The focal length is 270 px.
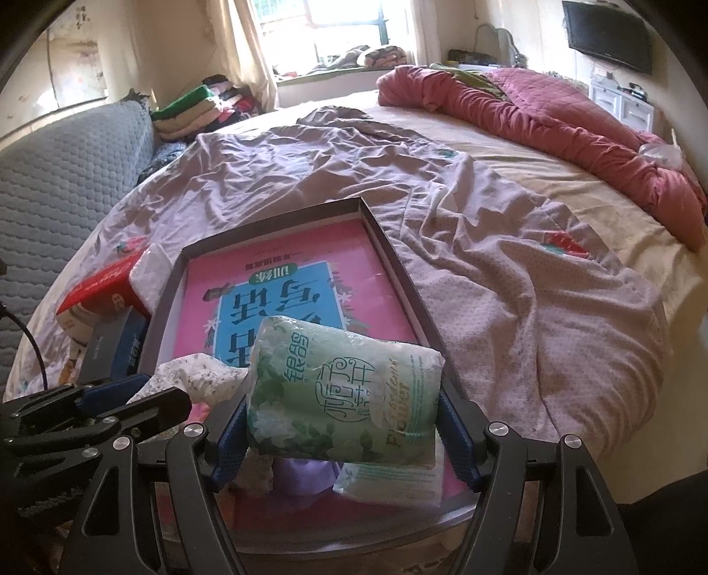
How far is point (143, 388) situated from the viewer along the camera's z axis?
121mm

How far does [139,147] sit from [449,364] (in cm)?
173.0

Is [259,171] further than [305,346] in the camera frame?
Yes

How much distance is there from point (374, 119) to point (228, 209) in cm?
61.1

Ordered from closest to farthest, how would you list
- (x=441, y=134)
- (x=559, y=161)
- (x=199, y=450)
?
(x=199, y=450)
(x=559, y=161)
(x=441, y=134)

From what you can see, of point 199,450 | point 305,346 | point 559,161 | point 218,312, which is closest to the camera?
point 199,450

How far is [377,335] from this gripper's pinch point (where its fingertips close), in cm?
7.3

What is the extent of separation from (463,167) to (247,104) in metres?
2.19

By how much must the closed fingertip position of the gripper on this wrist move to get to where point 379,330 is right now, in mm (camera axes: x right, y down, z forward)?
(22, -16, 73)

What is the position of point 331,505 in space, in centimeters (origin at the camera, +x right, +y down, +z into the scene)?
(-1.0, 11.4, 12.2)

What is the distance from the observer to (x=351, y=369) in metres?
0.09

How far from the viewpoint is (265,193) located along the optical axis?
1.367ft

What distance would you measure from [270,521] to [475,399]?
141 mm

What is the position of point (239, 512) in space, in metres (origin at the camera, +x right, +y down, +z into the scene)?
(-0.066, 0.126, 0.119)

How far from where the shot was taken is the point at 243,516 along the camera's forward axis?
117mm

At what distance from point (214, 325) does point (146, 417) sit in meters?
0.15

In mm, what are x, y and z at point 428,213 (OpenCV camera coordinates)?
(88, -99, 284)

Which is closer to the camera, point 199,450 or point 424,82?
point 199,450

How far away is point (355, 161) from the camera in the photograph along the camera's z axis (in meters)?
0.45

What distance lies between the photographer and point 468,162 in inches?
13.88

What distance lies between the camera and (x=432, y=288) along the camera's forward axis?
204 millimetres

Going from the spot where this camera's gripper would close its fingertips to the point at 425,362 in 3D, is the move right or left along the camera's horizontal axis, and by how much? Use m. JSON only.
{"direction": "right", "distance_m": 0.028}

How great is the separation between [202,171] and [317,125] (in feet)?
1.08

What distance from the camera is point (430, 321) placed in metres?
0.17

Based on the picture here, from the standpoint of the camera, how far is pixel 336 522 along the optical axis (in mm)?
115

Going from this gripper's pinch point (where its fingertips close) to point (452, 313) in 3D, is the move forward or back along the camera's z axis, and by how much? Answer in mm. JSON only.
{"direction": "forward", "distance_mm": 57}

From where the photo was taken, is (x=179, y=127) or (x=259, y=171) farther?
(x=179, y=127)
